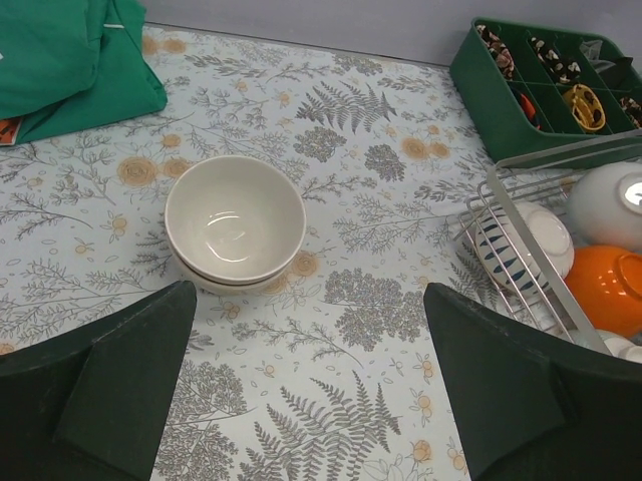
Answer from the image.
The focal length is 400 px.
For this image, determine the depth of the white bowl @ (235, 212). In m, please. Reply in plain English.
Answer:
The white bowl @ (235, 212) is at a depth of 0.377 meters.
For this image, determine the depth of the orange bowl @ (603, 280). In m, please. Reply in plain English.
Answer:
The orange bowl @ (603, 280) is at a depth of 0.428 meters.
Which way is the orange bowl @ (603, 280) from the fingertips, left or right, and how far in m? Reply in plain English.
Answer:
Laterally, the orange bowl @ (603, 280) lies away from the gripper tips by 0.320 meters right.
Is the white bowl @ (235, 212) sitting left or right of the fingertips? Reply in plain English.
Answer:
To grasp the white bowl @ (235, 212), the jaws have to slide left.
